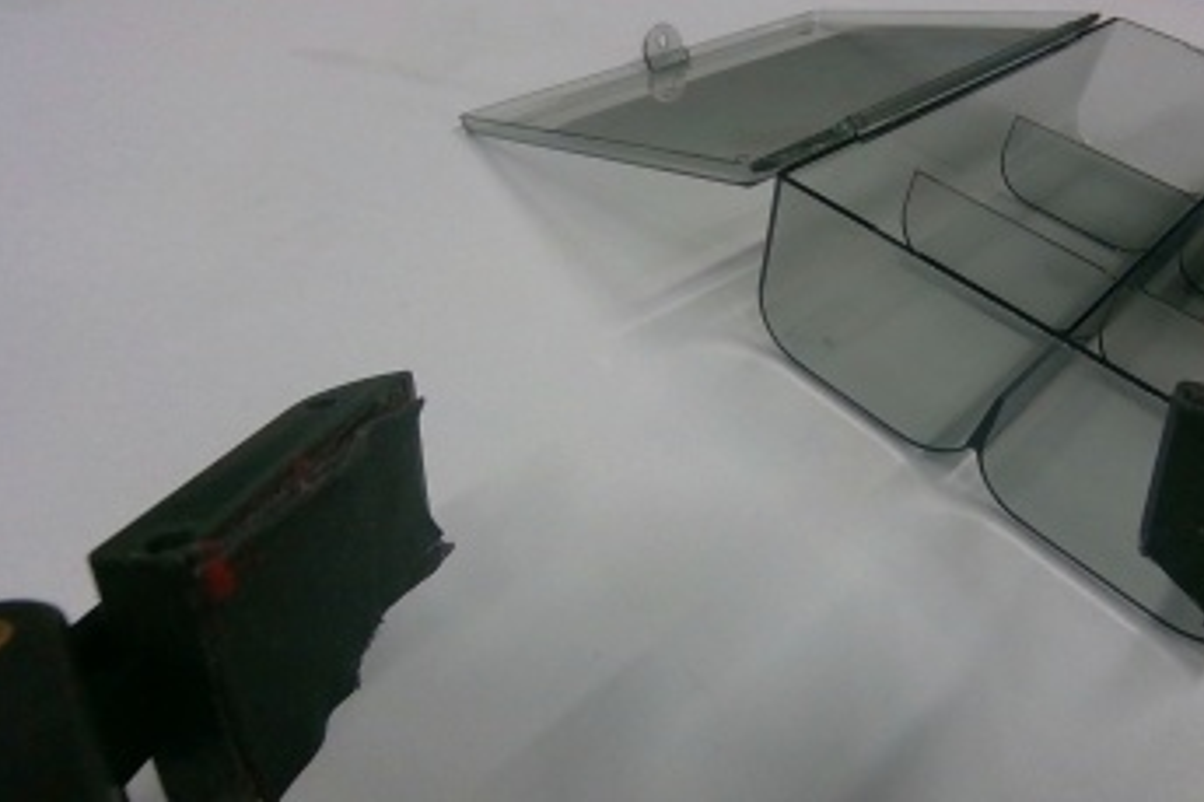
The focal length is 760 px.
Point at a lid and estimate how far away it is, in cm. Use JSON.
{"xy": [726, 110], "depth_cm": 27.0}
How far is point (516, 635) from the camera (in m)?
0.130
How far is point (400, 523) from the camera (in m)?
0.081
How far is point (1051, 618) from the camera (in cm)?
14.4
